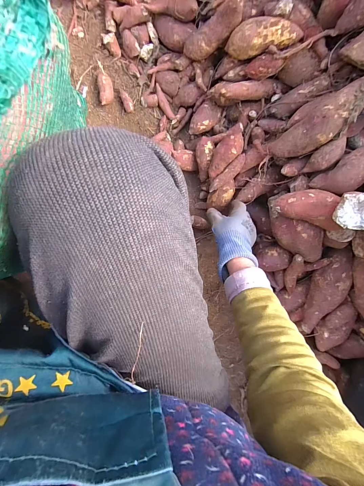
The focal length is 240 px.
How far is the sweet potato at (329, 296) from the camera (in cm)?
52.9
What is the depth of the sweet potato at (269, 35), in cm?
41.5
